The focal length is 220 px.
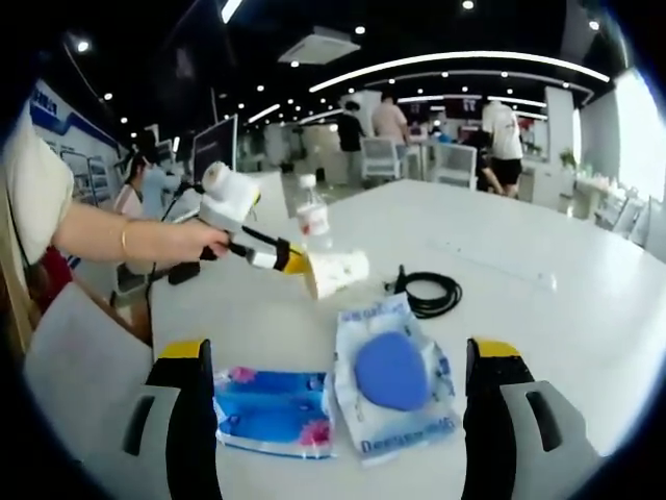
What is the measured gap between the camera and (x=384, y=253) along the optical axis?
1.498 feet

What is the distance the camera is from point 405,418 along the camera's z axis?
0.522 ft

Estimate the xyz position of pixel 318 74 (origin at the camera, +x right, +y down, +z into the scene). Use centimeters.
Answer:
(-40.3, -370.5, 371.8)

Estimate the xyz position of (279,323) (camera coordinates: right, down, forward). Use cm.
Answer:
(-8.7, 11.6, 31.0)

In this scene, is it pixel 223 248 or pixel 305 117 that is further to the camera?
pixel 305 117

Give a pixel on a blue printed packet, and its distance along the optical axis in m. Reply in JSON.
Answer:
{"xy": [274, 408], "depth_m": 0.176}

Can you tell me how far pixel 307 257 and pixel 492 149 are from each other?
2.545 meters

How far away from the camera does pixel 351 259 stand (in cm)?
31.0

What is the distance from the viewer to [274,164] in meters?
4.877

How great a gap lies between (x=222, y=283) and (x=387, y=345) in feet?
1.158

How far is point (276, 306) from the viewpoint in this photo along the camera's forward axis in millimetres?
344

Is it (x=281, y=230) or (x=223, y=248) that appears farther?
(x=281, y=230)

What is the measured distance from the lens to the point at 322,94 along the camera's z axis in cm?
431.2

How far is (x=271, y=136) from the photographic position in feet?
15.141

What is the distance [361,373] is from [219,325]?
24.1 centimetres

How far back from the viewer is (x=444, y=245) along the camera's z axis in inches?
17.86

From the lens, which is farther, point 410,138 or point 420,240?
point 410,138

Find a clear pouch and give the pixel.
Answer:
[395, 375]

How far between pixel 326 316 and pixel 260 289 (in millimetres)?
151
